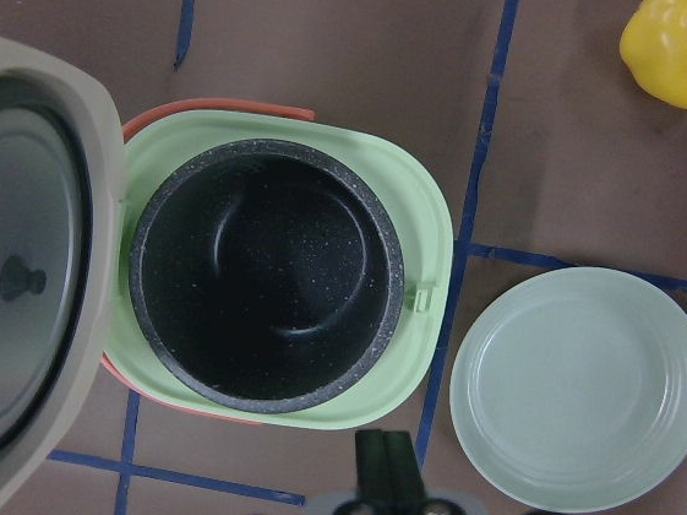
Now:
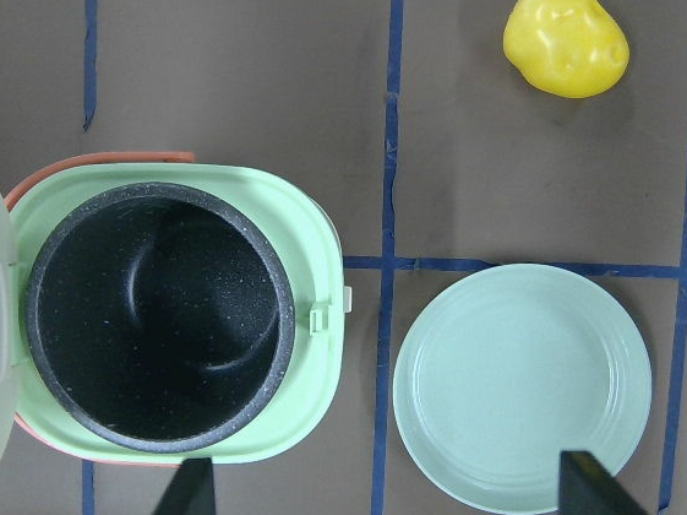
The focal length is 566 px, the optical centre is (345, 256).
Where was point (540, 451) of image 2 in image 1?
[584, 453]
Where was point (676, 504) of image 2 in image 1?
out of view
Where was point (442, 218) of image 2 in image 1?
[524, 211]
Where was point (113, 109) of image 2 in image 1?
[206, 52]
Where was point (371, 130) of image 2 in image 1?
[467, 111]
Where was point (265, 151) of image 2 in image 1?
[355, 117]
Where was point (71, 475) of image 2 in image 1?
[115, 412]
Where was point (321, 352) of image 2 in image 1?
[418, 332]
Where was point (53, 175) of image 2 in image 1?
[172, 116]
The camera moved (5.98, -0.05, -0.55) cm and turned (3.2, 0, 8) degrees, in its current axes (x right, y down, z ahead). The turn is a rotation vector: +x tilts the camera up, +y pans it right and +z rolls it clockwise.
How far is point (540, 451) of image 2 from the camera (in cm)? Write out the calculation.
Match in image 1: (584, 453)
Lens distortion: small
Corrected for the turn = (584, 453) rotated by (-3.2, 0, -8) degrees = (617, 453)
Parallax in x = 617 - 540 = 77 px
Pixels from centre = 617 - 345 = 272 px
Depth = (focal length * move right - pixels from centre * move ahead) / parallax = (566 * 5.98 - 272 * (-0.55)) / 77 = (3384.68 - (-149.6)) / 77 = 3534.28 / 77 = 45.9 cm
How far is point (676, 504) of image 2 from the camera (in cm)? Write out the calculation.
Match in image 1: out of view, so can't triangulate
Depth: about 47.1 cm
